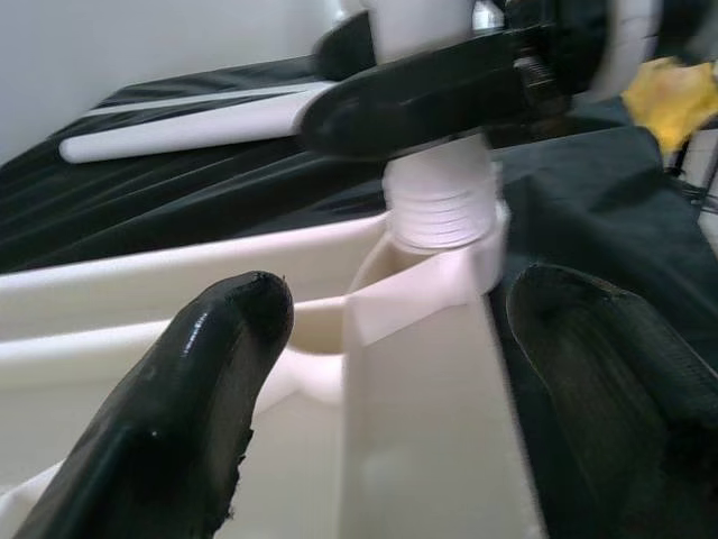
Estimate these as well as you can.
What's the distance from my viewpoint to the spot at (622, 332)? Answer: 6.7 cm.
the depth at the spot at (649, 274)? Answer: 22.1 cm.
How far are the spot at (208, 402) and the spot at (259, 345) from each other? Answer: 2.3 cm.
Estimate how far from the lens the spot at (208, 402) is. Answer: 6.1 cm.
in the picture how much farther away the spot at (669, 288) is than the spot at (259, 345) Answer: 12.8 cm.
Is the spot at (235, 437) less than 4 cm from the camera? Answer: No.
